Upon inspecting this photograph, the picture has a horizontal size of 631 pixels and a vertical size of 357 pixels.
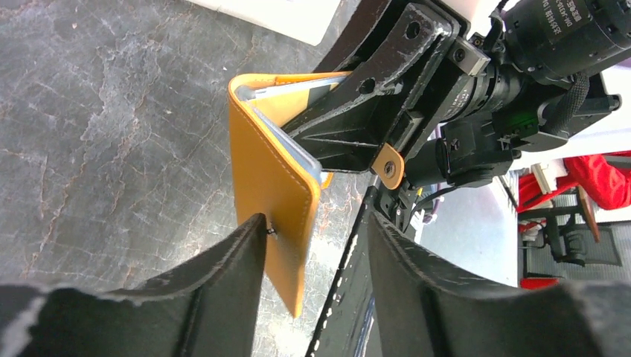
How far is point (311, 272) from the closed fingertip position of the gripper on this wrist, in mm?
185

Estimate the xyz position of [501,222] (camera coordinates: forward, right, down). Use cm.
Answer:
(81.2, 45.9, 10.8)

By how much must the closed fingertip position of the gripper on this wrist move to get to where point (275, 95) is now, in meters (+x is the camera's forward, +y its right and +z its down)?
(0.007, -0.020, -0.059)

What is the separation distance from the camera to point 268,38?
13.25 inches

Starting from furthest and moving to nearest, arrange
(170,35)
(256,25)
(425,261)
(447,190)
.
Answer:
(447,190)
(256,25)
(170,35)
(425,261)

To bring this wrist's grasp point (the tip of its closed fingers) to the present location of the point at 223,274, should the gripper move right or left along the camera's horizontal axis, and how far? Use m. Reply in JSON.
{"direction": "left", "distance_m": 0.022}

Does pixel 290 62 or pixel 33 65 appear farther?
pixel 290 62

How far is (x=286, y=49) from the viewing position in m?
0.353

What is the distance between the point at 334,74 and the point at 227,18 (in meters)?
0.186

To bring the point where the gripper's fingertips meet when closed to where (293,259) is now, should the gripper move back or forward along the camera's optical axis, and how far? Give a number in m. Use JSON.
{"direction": "back", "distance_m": 0.020}

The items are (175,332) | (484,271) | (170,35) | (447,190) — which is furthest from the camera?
(484,271)

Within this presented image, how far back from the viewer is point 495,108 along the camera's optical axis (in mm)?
240

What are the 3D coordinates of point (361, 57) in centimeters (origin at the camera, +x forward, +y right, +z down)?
(17.6, 2.2, -6.7)

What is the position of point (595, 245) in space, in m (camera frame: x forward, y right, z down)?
(3.236, 2.792, 0.668)

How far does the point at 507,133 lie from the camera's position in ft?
0.857

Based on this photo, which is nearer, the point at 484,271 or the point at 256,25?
the point at 256,25

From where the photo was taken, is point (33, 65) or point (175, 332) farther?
point (33, 65)

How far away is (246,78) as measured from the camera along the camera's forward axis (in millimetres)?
154

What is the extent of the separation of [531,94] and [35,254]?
0.337 meters

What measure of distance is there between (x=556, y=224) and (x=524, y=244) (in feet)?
1.245

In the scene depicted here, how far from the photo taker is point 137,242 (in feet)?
0.694

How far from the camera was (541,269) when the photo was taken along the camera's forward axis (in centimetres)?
336.2

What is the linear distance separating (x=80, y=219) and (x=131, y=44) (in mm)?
130

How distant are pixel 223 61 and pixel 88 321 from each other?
0.943ft

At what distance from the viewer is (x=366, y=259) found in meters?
0.384

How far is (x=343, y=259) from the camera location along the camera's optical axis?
0.358m

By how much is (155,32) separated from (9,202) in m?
0.153
